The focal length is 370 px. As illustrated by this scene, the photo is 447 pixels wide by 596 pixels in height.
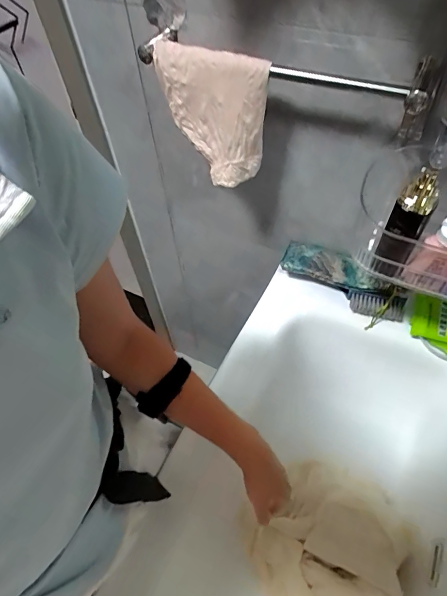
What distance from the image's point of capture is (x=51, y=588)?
0.330m

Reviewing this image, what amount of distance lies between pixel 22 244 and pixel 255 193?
0.524 meters

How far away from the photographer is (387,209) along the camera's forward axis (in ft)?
1.750

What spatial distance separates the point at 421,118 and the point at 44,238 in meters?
0.483

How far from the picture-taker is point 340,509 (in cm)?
53.1

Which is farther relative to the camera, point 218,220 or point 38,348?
point 218,220

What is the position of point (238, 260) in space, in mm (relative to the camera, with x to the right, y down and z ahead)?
(35, -87, 841)

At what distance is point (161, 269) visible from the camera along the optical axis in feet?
3.181

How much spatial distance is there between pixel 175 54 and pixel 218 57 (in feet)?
0.212

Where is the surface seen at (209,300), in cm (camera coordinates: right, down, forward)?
(-3.7, 0.6, 96.7)

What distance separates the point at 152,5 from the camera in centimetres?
51.4

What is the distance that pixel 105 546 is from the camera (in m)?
0.359

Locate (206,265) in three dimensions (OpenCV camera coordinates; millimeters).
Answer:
(-41, -80, 901)

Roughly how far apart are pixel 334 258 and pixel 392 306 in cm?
13.2

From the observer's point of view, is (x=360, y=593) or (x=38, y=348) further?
(x=360, y=593)

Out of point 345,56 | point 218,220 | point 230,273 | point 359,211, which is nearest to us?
point 345,56

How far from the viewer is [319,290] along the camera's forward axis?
2.245ft

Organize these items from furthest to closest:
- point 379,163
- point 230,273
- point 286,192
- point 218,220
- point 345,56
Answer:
point 230,273 → point 218,220 → point 286,192 → point 379,163 → point 345,56

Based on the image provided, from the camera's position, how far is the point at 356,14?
0.407 metres

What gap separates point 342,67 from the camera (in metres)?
0.474

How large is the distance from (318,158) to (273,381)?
388 millimetres

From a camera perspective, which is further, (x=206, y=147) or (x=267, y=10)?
(x=206, y=147)

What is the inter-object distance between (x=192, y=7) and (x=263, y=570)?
2.678 feet
